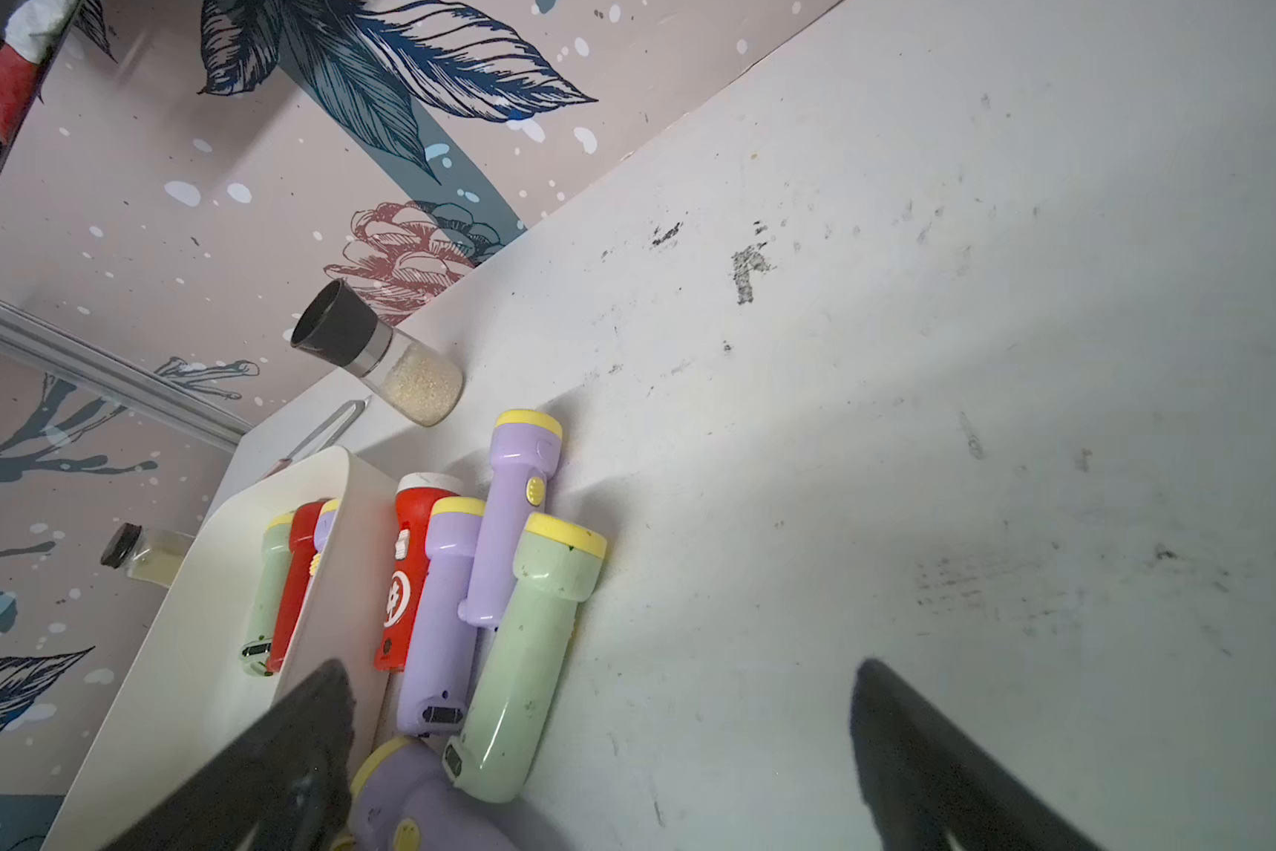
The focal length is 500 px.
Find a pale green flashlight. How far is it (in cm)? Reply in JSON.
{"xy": [489, 753], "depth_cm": 22.3}
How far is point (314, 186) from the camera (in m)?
0.556
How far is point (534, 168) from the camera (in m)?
0.540
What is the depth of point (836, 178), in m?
0.316
